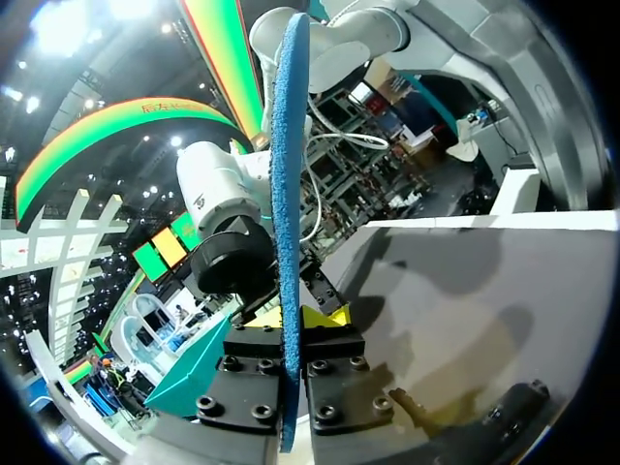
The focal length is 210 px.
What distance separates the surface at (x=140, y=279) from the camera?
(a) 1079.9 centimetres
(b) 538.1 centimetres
(b)
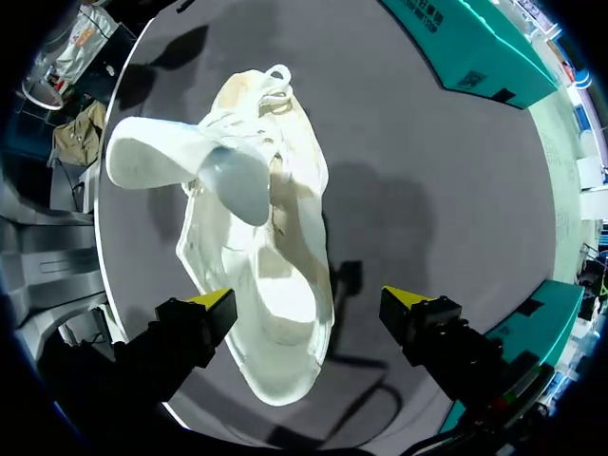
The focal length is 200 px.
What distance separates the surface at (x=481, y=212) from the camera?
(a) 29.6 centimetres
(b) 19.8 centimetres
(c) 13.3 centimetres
(b)
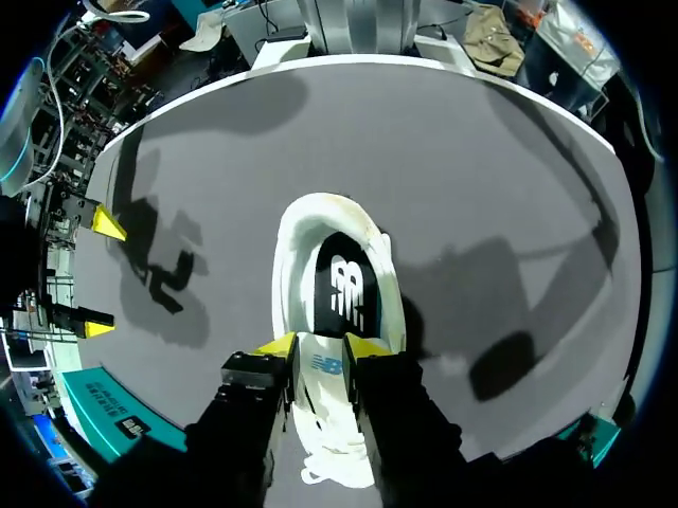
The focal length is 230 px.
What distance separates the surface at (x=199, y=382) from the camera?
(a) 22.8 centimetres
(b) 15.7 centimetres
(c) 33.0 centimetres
(a)
